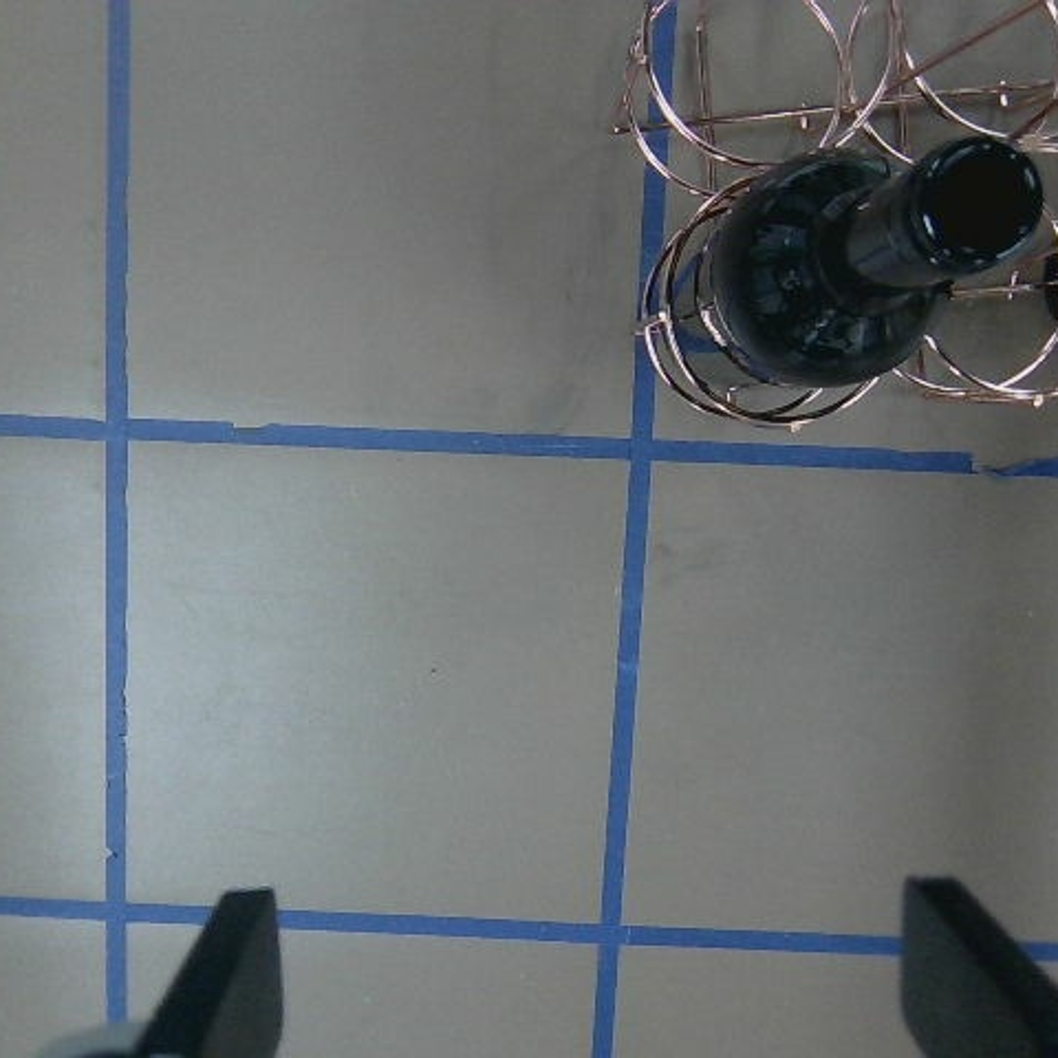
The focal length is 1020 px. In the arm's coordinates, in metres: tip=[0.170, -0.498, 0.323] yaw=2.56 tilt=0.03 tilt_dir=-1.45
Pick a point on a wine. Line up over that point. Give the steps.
Wine: at (834, 263)
Where the gripper would land: (549, 604)
Offset right in the picture ≈ 0.074 m
Offset up in the picture ≈ 0.122 m
Picture right, in the arm's axes = (cos(yaw), sin(yaw)) = (cos(2.56), sin(2.56)) = (-0.836, 0.549)
Picture up, in the arm's axes = (-sin(yaw), cos(yaw)) = (-0.549, -0.836)
Move = offset right · picture right + offset up · picture up = 0.074 · (-0.836, 0.549) + 0.122 · (-0.549, -0.836) = (-0.129, -0.061) m
Goal = tip + move = (0.170, -0.498) + (-0.129, -0.061) = (0.041, -0.559) m
Distance to move = √((-0.129)² + (-0.061)²) = 0.143 m
Lined up already (within 0.02 m)? 0.143 ≥ 0.02, so no
